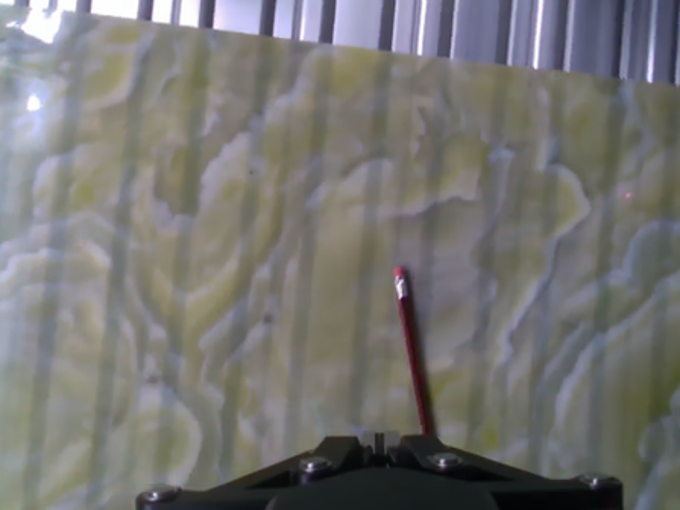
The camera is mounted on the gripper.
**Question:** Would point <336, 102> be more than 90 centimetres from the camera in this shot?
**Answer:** No.

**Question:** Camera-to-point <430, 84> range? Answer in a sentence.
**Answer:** The camera's distance to point <430, 84> comes out to 45.1 centimetres.

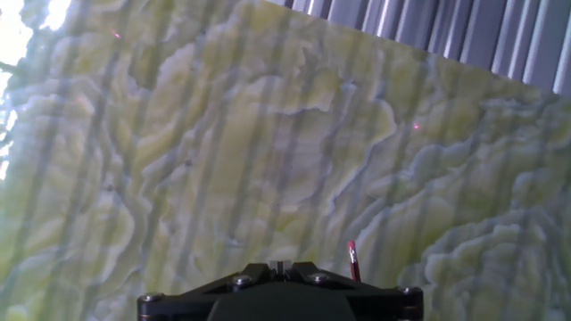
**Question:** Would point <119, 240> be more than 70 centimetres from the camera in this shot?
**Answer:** No.

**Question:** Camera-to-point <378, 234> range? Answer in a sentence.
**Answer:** The camera's distance to point <378, 234> comes out to 43.5 centimetres.

